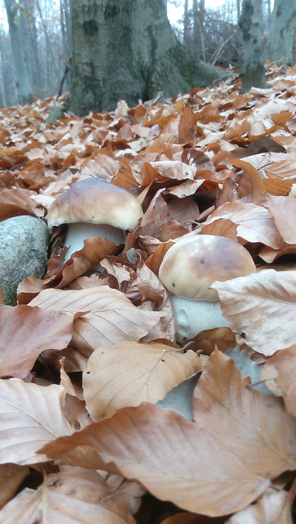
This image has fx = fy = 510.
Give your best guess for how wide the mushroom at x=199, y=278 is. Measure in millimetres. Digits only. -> 62
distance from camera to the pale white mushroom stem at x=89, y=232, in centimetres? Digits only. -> 39.3
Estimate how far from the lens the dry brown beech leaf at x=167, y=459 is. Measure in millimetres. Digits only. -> 194
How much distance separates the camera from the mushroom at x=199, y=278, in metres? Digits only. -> 0.275
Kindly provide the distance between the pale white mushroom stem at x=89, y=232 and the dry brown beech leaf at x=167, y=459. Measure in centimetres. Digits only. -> 22.8
